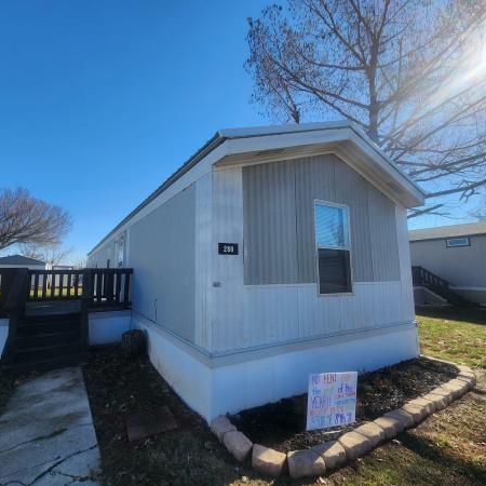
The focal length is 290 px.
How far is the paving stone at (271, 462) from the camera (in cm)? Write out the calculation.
Opposite edges: (251, 455), (284, 465)
Actual size ≈ 30.0 cm
Size in pixels = sqrt((284 - 251)^2 + (465 - 455)^2) = 34 px
Depth = focal length * actual size / size in pixels = 290 * 30.0 / 34 = 255.9 cm
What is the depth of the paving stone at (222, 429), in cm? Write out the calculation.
Opposite edges: (212, 433), (230, 420)
Actual size ≈ 22.7 cm
Size in pixels = sqrt((230 - 212)^2 + (433 - 420)^2) = 22 px
Depth = focal length * actual size / size in pixels = 290 * 22.7 / 22 = 299.2 cm
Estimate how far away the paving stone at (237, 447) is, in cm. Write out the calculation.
Opposite edges: (225, 433), (248, 455)
Actual size ≈ 30.1 cm
Size in pixels = sqrt((248 - 225)^2 + (455 - 433)^2) = 32 px
Depth = focal length * actual size / size in pixels = 290 * 30.1 / 32 = 272.8 cm
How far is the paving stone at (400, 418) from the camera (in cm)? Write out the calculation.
Opposite edges: (390, 411), (411, 426)
Actual size ≈ 27.9 cm
Size in pixels = sqrt((411 - 390)^2 + (426 - 411)^2) = 26 px
Depth = focal length * actual size / size in pixels = 290 * 27.9 / 26 = 311.2 cm
